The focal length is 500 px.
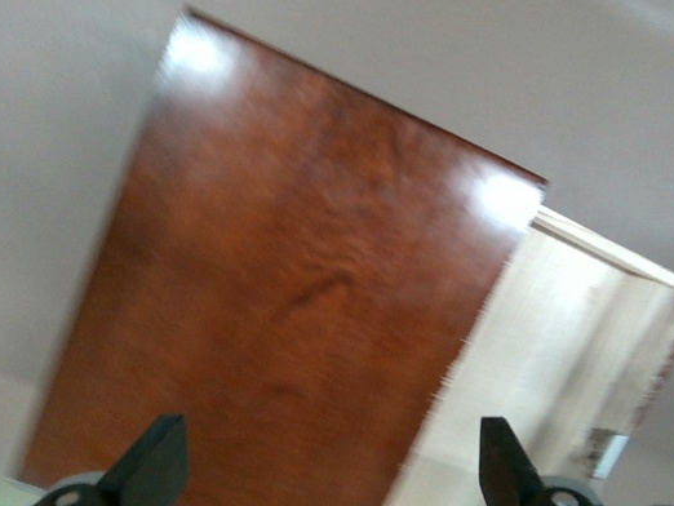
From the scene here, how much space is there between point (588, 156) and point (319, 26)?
325 mm

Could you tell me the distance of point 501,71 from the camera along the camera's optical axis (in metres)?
0.525

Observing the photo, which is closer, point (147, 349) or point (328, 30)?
point (147, 349)

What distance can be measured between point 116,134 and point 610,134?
0.531 metres

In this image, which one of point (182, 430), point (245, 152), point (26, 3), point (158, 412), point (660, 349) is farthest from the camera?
point (26, 3)

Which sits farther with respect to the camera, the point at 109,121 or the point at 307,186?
the point at 109,121

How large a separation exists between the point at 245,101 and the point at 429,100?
0.269m

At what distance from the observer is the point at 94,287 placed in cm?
33.6

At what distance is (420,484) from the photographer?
0.475 meters

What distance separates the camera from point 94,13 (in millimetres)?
506

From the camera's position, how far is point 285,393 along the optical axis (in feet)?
1.158

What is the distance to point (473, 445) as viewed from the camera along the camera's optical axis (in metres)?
0.472

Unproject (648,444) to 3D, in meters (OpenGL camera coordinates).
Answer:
(0.393, -0.242, -0.605)

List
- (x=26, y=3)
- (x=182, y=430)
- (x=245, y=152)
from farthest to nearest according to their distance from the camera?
(x=26, y=3) > (x=245, y=152) > (x=182, y=430)

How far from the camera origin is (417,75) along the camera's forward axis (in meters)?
0.523

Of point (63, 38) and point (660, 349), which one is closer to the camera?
point (660, 349)

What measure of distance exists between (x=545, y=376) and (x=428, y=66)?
33.5 centimetres

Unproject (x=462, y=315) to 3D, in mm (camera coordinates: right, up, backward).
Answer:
(89, -44, -348)

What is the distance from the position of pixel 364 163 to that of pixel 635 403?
30.8 cm

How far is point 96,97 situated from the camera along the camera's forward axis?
1.705ft

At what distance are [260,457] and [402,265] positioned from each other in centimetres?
17.2

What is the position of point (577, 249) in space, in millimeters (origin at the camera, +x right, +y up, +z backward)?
(219, 3, -442)

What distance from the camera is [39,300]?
0.553 m
